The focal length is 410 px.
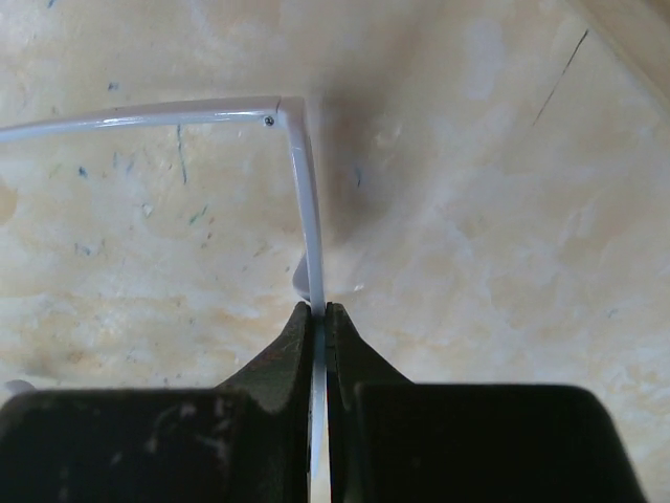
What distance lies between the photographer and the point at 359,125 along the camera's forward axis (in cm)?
14.7

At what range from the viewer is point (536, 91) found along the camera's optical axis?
0.467ft

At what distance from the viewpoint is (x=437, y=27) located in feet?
0.43

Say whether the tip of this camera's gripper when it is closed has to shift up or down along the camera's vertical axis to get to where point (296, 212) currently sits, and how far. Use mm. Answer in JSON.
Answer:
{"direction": "up", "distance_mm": 37}

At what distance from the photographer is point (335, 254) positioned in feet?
0.57

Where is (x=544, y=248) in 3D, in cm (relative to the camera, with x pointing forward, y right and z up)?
(17.5, 9.0, 0.3)

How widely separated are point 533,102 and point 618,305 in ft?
0.36

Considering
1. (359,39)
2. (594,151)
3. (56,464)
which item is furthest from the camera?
(594,151)

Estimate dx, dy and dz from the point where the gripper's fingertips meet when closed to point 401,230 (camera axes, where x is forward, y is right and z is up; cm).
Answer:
(1.9, 3.1, 3.0)

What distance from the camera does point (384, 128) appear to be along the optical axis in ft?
0.48

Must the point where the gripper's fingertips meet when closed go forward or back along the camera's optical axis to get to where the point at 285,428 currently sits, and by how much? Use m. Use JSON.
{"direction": "back", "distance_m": 0.103}

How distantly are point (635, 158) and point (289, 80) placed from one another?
0.439 ft

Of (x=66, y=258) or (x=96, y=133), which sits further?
(x=66, y=258)

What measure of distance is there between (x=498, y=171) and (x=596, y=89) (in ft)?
0.14

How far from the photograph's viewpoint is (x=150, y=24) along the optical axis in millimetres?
129

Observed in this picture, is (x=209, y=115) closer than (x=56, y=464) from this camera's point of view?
No

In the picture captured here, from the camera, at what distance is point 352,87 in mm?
140

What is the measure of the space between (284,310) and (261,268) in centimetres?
2.4

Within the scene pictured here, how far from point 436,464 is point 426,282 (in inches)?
6.07

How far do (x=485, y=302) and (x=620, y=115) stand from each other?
9.0 centimetres

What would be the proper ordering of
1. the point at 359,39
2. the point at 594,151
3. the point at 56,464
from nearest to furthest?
1. the point at 56,464
2. the point at 359,39
3. the point at 594,151

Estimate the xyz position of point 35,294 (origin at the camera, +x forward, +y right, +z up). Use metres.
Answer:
(0.179, -0.132, -0.018)

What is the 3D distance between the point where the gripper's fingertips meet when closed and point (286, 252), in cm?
3.5

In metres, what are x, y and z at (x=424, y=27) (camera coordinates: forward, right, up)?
(0.131, 0.029, 0.073)

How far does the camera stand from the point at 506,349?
0.666ft

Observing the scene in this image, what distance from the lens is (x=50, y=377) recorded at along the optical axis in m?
0.20
